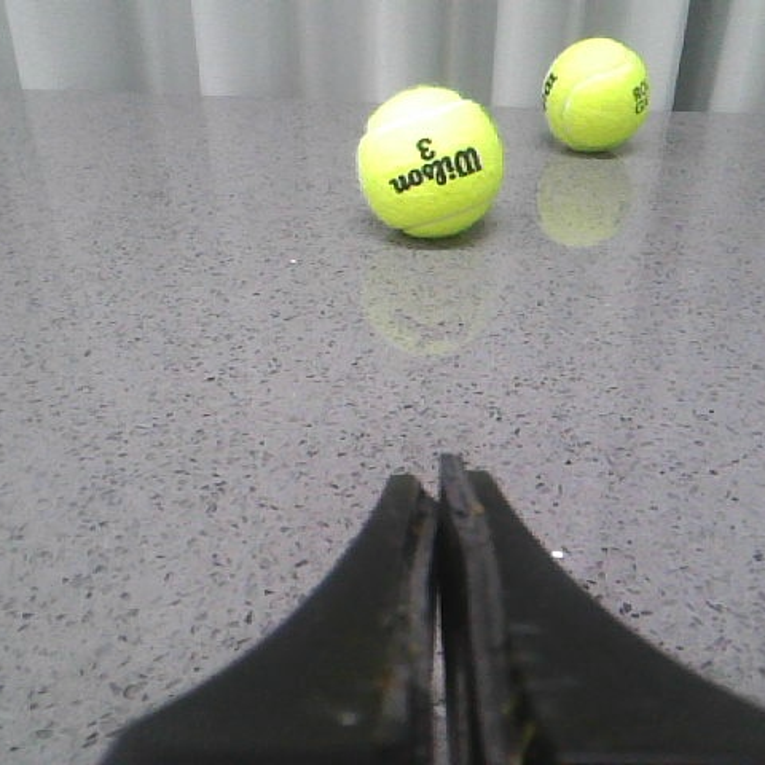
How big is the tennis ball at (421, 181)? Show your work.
True span ≈ 6.6 cm
Endpoints: (401, 229), (460, 95)
Span in pixels = √((460 - 401)² + (229 - 95)²) = 146 px
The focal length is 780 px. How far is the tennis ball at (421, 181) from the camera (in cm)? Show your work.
Distance from the camera = focal length × true span / span in pixels = 780 × 6.6 / 146 = 35.3 cm
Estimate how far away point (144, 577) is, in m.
0.188
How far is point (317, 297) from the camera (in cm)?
32.0
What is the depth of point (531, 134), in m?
0.553
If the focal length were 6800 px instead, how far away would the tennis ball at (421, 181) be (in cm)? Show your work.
Distance from the camera = focal length × true span / span in pixels = 6800 × 6.6 / 146 = 307.4 cm
